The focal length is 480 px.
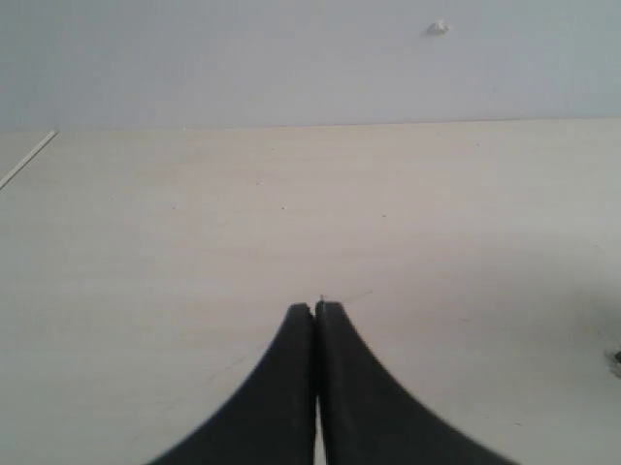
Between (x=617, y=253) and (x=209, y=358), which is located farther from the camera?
(x=617, y=253)

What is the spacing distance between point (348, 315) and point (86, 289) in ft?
0.74

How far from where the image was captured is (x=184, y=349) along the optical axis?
1.167 ft

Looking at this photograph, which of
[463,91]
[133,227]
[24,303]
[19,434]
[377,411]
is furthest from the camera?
[463,91]

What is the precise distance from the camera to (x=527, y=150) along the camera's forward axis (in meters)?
0.60

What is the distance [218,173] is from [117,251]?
6.43 inches

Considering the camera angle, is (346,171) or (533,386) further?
(346,171)

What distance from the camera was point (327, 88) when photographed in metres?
0.65

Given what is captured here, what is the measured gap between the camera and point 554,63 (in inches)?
24.71

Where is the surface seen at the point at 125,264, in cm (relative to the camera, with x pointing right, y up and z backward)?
(-16.8, -5.0, -44.1)

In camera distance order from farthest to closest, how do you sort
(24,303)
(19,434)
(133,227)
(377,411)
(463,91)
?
(463,91), (133,227), (24,303), (19,434), (377,411)

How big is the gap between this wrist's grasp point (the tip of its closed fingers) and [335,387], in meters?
0.04

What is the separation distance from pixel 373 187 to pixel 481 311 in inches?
8.01

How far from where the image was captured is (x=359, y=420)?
68 millimetres

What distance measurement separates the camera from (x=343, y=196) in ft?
1.72

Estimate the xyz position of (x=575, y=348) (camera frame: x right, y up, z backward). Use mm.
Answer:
(190, -98, -344)

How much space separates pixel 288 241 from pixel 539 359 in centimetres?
23.2

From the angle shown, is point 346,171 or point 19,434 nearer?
point 19,434

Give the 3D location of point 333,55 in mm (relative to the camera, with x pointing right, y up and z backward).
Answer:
(32, 203, -626)

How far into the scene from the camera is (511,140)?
24.50 inches

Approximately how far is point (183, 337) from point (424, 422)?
1.067 feet

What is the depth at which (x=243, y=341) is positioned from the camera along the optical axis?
360 millimetres

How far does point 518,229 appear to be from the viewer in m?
0.46

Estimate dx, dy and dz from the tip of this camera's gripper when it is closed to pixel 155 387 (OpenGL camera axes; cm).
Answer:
(-10.7, -8.9, -21.1)

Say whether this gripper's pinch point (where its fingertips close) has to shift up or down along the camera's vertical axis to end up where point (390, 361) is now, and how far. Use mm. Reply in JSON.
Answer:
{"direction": "down", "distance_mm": 75}

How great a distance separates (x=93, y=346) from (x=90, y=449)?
8.6 cm

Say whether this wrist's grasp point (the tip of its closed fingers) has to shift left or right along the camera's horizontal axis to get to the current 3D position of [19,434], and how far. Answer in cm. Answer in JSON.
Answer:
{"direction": "left", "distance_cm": 18.4}
